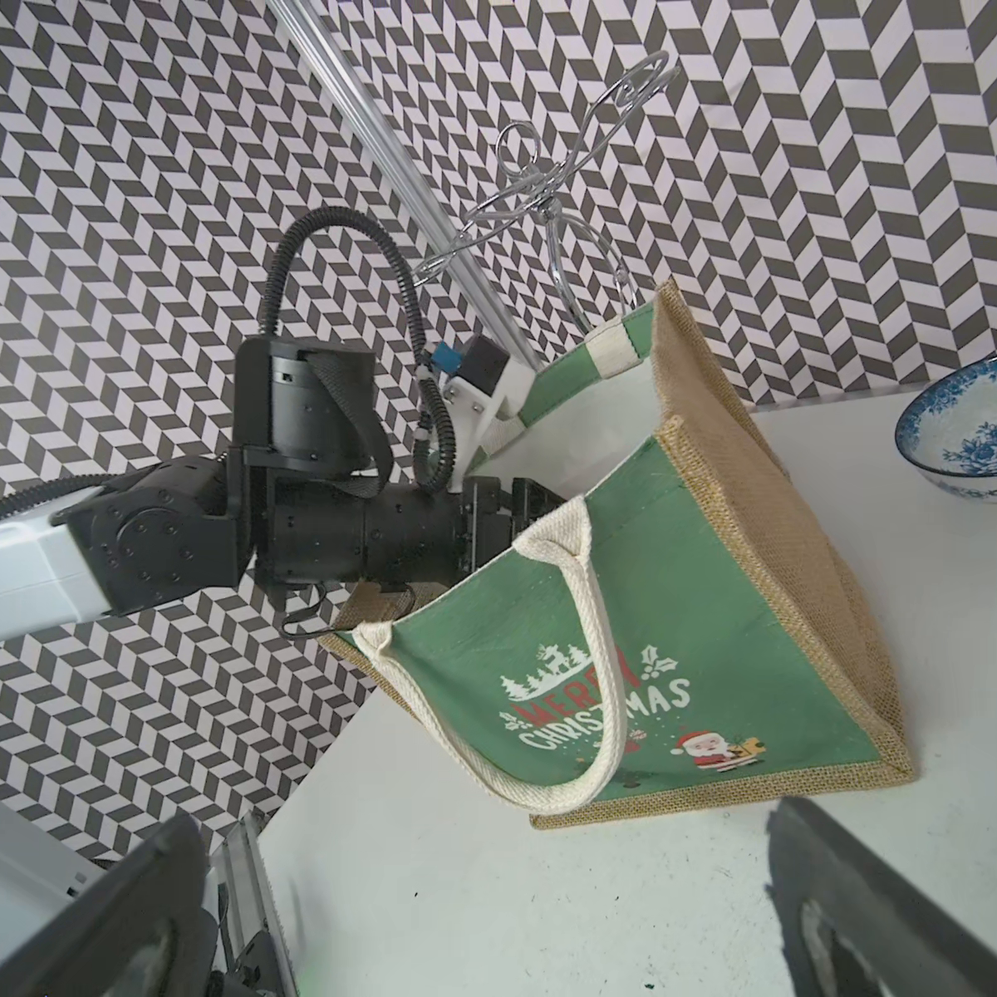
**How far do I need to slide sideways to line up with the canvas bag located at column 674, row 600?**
Right: 10.4 centimetres.

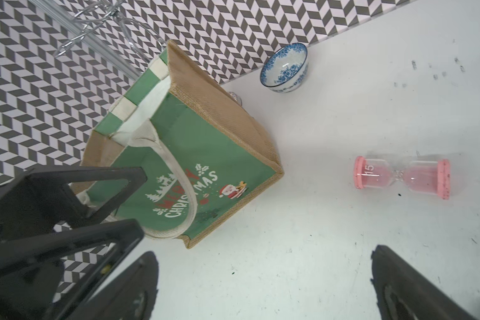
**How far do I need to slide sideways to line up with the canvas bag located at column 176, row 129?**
Left: 10.1 centimetres.

